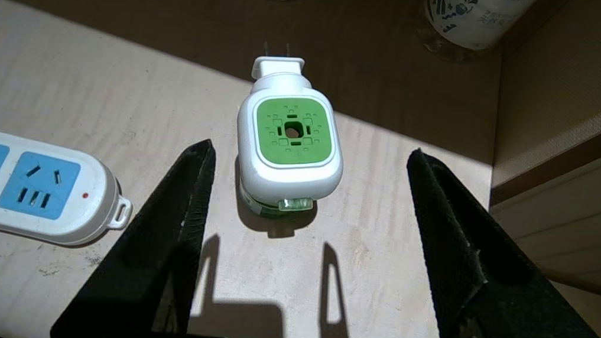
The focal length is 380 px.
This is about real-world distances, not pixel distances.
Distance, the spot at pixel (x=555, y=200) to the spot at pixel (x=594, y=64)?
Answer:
83 millimeters.
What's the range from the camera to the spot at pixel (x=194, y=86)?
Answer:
279 millimeters.
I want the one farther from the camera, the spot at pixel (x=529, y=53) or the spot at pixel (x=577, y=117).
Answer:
The spot at pixel (x=529, y=53).
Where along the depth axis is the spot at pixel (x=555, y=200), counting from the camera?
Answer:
240 millimeters.
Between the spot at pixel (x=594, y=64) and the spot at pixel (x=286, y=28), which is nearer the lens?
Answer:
The spot at pixel (x=594, y=64).
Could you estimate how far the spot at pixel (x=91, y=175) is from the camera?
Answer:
211 millimeters.
